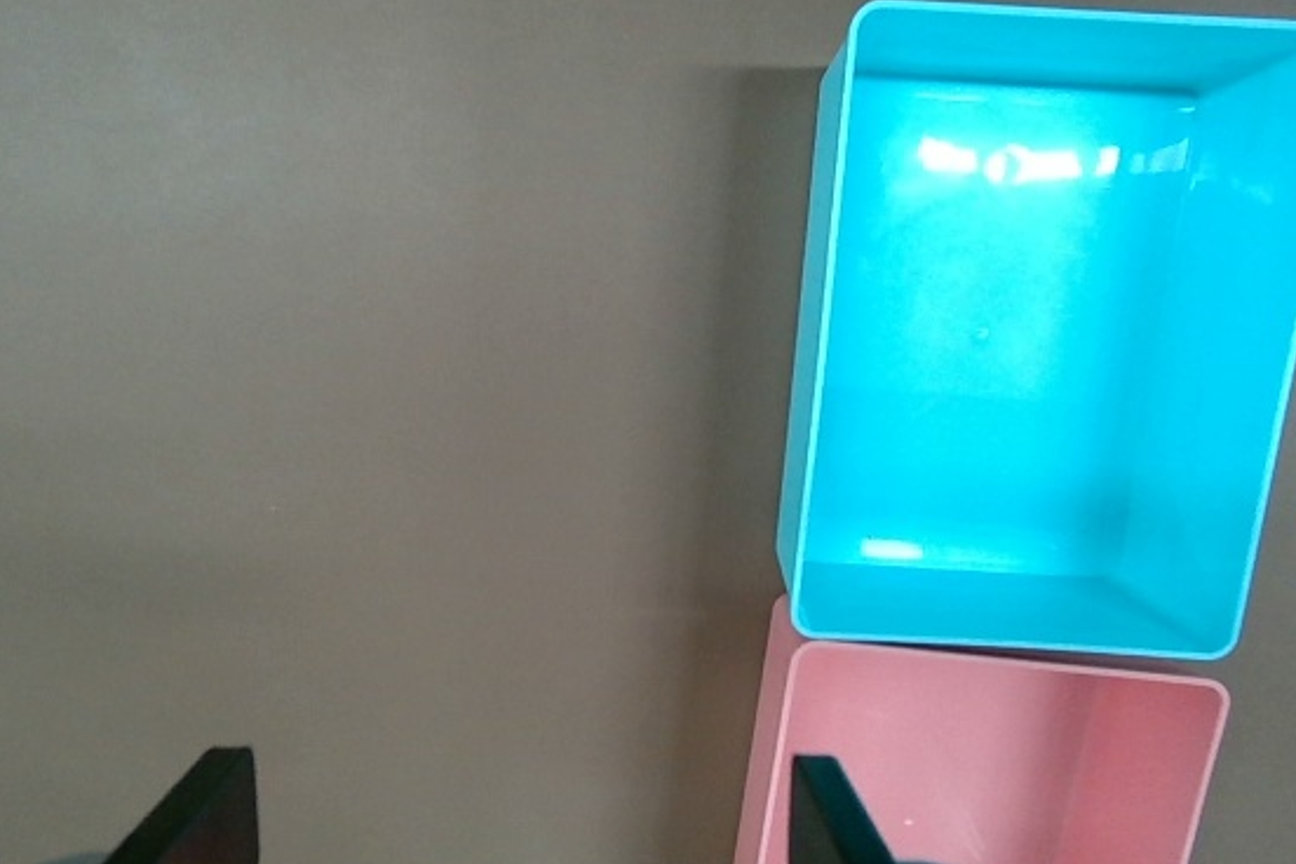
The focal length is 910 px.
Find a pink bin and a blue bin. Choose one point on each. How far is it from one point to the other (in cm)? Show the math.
Pink bin: at (1041, 778), depth ≈ 60.5 cm
Blue bin: at (1067, 205), depth ≈ 53.7 cm
Difference across the image ≈ 36.7 cm
Depth difference = 60.5 - 53.7 = 6.8 cm
Total distance = √(difference across the image² + depth difference²) = √(36.7² + 6.8²) = 37.3 cm
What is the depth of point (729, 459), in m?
0.57
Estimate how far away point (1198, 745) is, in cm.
50.1
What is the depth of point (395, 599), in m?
0.59
